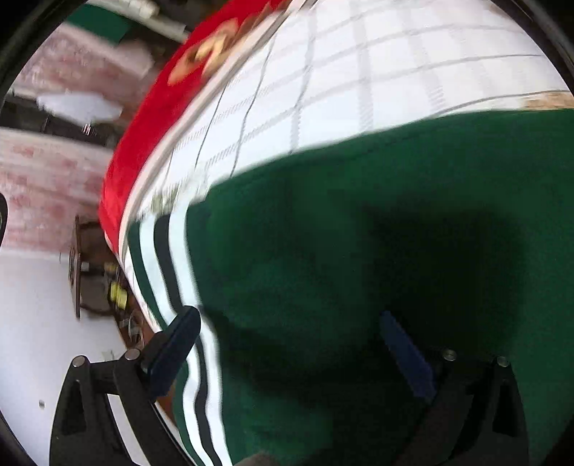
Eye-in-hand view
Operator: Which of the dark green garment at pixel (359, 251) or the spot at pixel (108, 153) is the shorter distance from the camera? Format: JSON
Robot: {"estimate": "dark green garment at pixel (359, 251)"}
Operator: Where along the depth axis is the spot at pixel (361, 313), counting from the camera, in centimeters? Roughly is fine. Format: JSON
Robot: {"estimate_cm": 11}
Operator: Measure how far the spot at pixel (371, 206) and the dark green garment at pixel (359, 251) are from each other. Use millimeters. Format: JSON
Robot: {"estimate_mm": 25}
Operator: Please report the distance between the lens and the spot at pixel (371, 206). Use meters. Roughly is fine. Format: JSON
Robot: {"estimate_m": 0.11}
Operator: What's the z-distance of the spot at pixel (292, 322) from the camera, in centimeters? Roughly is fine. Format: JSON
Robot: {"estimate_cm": 12}
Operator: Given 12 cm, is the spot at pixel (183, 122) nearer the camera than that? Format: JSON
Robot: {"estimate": false}
